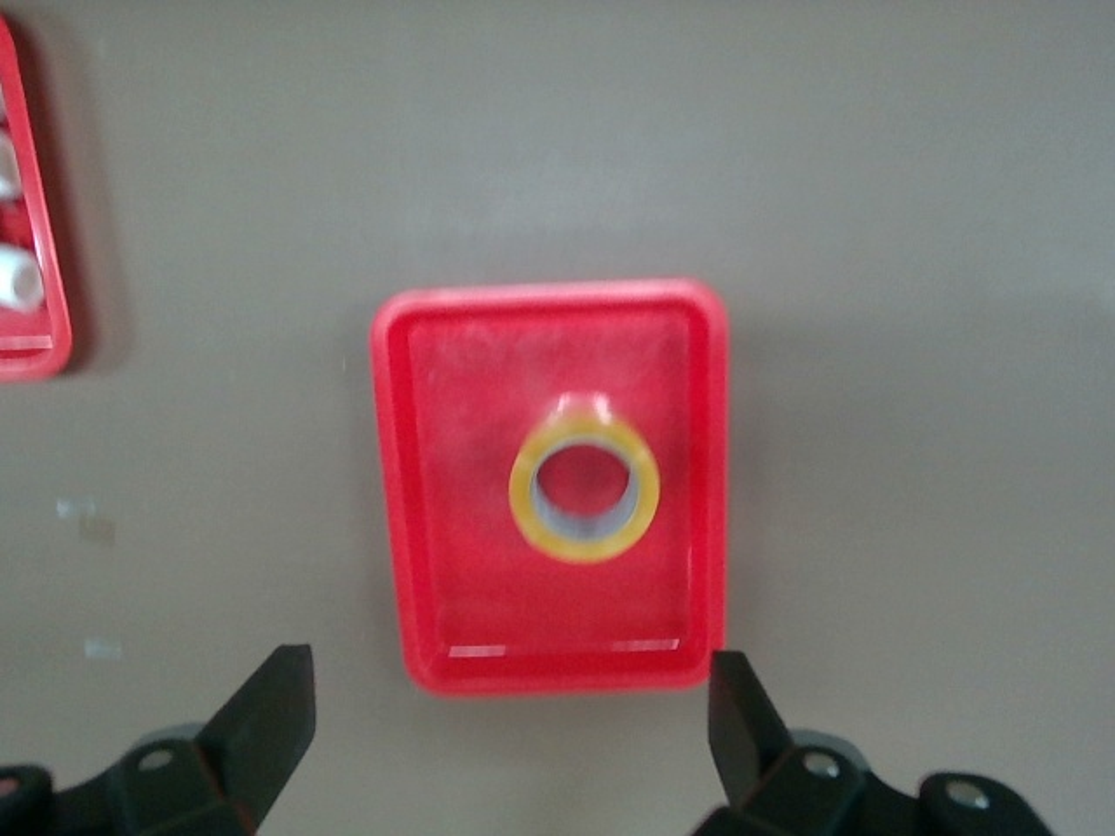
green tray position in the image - no green tray in this image
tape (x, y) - (584, 497)
